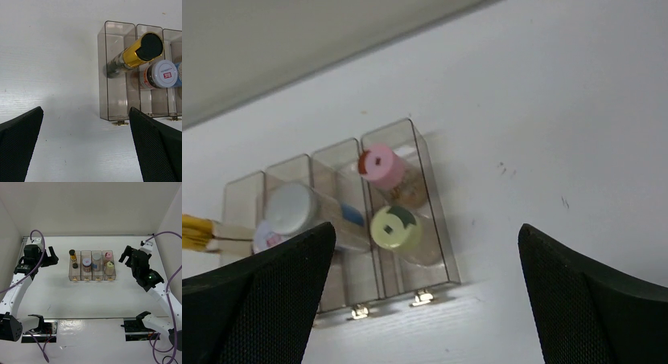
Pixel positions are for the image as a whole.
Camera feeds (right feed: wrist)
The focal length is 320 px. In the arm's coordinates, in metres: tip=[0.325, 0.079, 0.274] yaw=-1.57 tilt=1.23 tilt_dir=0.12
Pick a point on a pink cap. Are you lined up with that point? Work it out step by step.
Pink cap: at (381, 164)
Spot straight below the gripper: (502, 276)
Offset right in the picture: about -0.114 m
Offset up in the picture: about 0.115 m
Picture right, in the arm's axes = (cos(yaw), sin(yaw)) = (cos(-1.57), sin(-1.57)) = (0.001, -1.000)
Picture up, in the arm's axes = (-sin(yaw), cos(yaw)) = (1.000, 0.001)
Move = offset right * picture right + offset up * picture up = -0.114 * (0.001, -1.000) + 0.115 * (1.000, 0.001) = (0.115, 0.114) m
New position = tip + move = (0.325, 0.079) + (0.115, 0.114) = (0.440, 0.193) m
Length of the move = sqrt(0.115^2 + 0.114^2) = 0.162 m
Lined up (within 0.02 m)? 0.162 >= 0.02, so no
